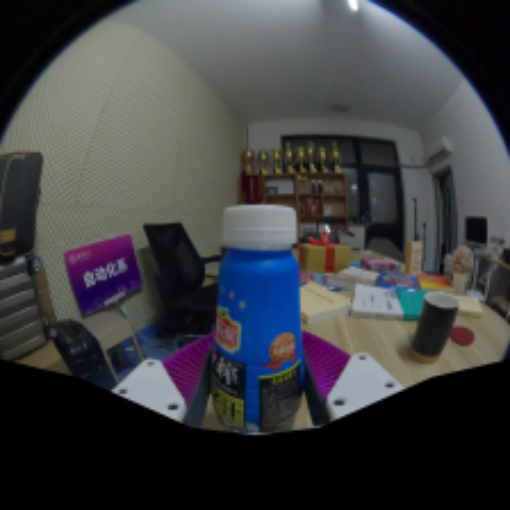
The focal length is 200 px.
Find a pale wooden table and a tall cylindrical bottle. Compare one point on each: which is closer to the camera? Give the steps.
Pale wooden table: pixel (365, 333), depth ≈ 33.4 cm
Tall cylindrical bottle: pixel (258, 319), depth ≈ 8.5 cm
Compare the depths: 8.5 < 33.4
Closer to the camera: tall cylindrical bottle
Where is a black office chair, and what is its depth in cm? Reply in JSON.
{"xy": [174, 267], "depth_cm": 133.4}
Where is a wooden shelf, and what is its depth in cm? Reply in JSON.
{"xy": [299, 192], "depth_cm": 322.7}
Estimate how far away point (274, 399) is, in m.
0.084
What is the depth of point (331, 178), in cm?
310.3
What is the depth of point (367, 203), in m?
3.206
